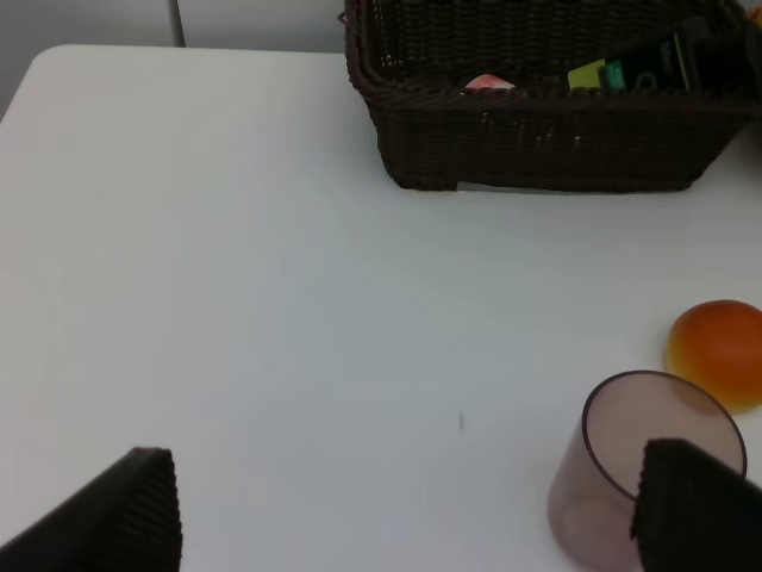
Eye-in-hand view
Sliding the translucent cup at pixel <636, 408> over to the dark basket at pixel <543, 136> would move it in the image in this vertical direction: up.
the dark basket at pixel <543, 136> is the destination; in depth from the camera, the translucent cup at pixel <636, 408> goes farther
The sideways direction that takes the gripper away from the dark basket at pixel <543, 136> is left.
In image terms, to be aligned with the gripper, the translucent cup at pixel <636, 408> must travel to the left.
